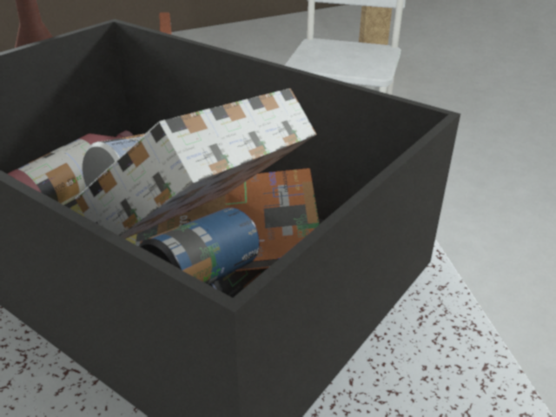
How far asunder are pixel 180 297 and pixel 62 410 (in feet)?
0.841

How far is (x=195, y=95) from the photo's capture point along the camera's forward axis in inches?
35.52

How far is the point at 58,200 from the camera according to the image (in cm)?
74.6

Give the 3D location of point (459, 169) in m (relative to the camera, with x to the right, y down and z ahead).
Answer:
(0.805, -0.172, 2.555)

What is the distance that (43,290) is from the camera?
59.6cm

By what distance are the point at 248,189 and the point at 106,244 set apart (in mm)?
292

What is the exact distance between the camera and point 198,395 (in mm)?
487

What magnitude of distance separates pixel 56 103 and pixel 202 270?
507 mm

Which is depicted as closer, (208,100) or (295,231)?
(295,231)

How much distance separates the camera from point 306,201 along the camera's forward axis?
2.327ft

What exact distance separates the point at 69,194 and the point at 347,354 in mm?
414

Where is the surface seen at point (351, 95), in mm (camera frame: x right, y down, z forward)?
(93, -142, 726)

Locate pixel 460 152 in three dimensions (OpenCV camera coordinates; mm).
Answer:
(855, -262, 2687)

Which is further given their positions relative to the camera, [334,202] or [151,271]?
[334,202]

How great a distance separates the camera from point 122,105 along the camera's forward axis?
1.017 m

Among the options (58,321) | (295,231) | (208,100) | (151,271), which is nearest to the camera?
(151,271)

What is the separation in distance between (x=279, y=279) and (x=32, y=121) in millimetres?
620

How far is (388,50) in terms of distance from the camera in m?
2.480

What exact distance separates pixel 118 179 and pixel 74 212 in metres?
0.055

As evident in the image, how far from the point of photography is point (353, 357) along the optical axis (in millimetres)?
646

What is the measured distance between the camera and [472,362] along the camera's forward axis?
64.1 centimetres

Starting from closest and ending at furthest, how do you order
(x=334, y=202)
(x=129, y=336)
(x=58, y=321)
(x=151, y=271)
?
1. (x=151, y=271)
2. (x=129, y=336)
3. (x=58, y=321)
4. (x=334, y=202)

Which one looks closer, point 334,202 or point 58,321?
point 58,321
